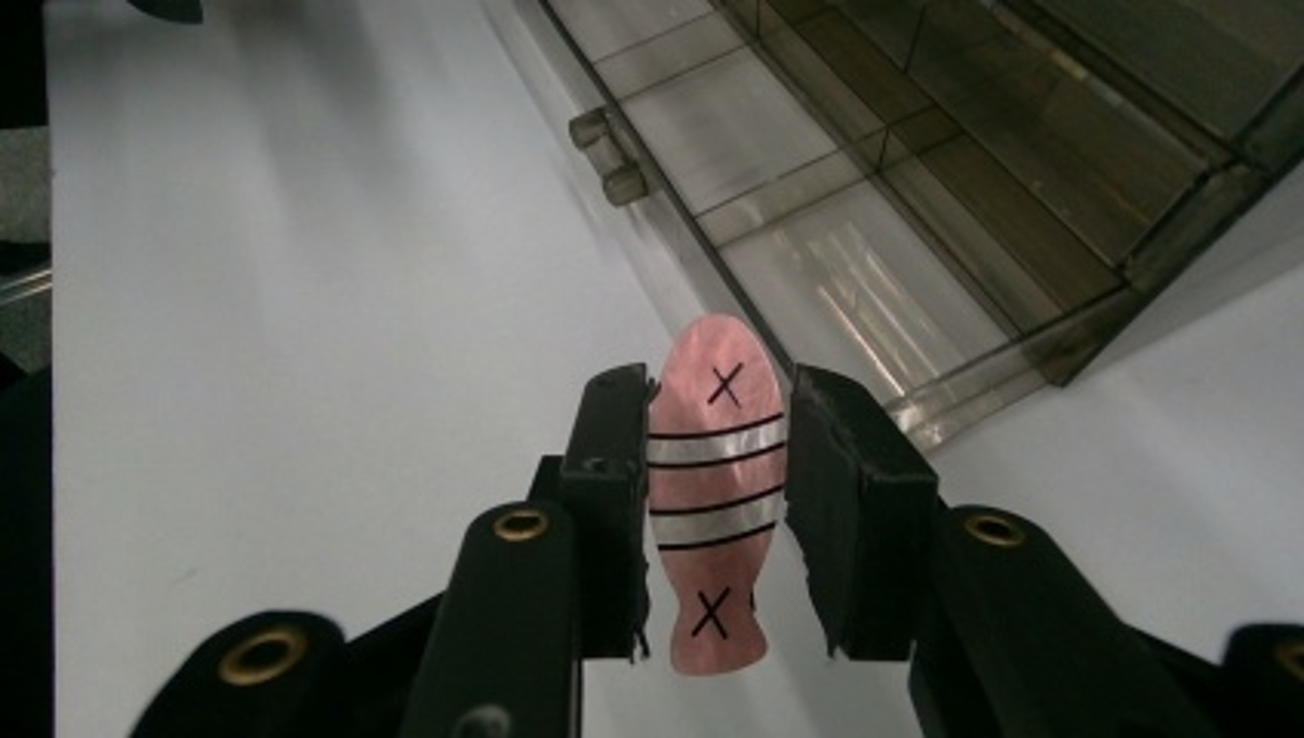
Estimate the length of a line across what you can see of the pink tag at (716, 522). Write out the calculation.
Actual size ≈ 4.8 cm
Endpoints: (716, 315), (716, 671)
Size in the image = 671 - 315 = 356 px
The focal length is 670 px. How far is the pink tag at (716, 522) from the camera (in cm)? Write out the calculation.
Depth = focal length * actual size / size in the image = 670 * 4.8 / 356 = 9.0 cm
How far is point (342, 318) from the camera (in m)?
0.197
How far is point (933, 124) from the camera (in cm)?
17.0
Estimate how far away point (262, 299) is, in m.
0.203
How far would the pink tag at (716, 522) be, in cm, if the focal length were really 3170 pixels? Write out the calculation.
Depth = focal length * actual size / size in the image = 3170 * 4.8 / 356 = 42.7 cm
